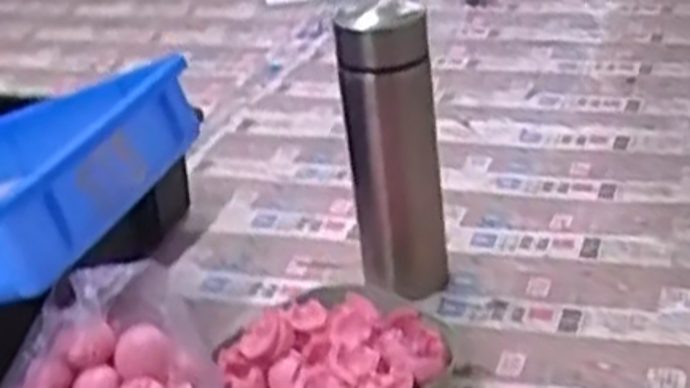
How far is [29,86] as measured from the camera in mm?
1208

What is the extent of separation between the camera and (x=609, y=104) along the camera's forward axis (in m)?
1.023

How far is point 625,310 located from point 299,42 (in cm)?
62.0

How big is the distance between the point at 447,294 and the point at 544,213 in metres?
0.140

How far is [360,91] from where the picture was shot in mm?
682

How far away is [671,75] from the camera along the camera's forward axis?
1051 mm

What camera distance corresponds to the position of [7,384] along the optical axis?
2.047ft

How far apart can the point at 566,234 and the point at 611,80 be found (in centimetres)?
29.6

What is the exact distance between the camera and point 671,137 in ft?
3.106

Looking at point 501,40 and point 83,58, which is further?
point 83,58

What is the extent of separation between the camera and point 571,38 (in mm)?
1130

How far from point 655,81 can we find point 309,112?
1.145 ft

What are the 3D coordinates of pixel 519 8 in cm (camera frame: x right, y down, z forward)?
(20.7, -22.0, 123.3)

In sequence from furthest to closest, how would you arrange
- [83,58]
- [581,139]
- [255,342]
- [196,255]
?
[83,58]
[581,139]
[196,255]
[255,342]

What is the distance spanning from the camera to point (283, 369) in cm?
65.9

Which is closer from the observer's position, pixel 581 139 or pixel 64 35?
pixel 581 139

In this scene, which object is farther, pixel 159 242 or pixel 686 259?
pixel 159 242

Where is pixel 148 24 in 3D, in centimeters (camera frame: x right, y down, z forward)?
(-25.1, -21.7, 135.7)

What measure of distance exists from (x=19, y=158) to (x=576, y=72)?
0.559 metres

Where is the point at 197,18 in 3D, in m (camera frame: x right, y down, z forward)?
(-0.188, -0.225, 1.351)

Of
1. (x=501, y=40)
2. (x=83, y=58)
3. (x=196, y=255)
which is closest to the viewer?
(x=196, y=255)

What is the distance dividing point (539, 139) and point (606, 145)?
0.062 m

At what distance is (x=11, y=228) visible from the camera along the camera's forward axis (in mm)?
582
